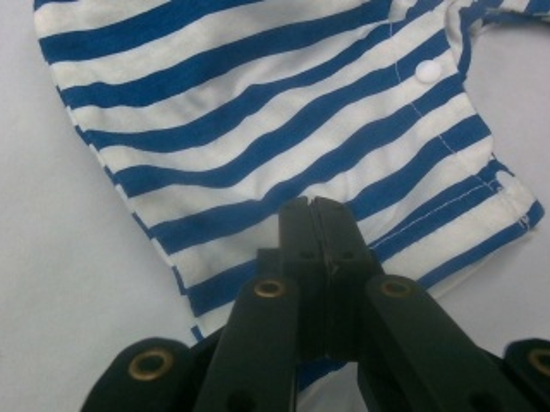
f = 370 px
<question>Which of the flat striped cloth seen at column 272, row 129 or the spot at pixel column 334, row 224 is the shorter distance from the camera?</question>
<answer>the spot at pixel column 334, row 224</answer>
<question>distance from the spot at pixel column 7, row 66 to the flat striped cloth seen at column 272, row 129?</question>
<answer>roughly 10.8 centimeters</answer>
<question>If you stretched a string from the spot at pixel column 220, row 287 straight to the spot at pixel column 287, row 258, how long would it be?</question>
<answer>roughly 2.1 centimeters</answer>
<question>Camera-to-spot at pixel column 172, row 280 range?</question>
<answer>roughly 9.6 centimeters</answer>
<question>What distance separates the spot at pixel column 516, row 165 from the camera?</question>
<answer>roughly 13.6 centimeters</answer>
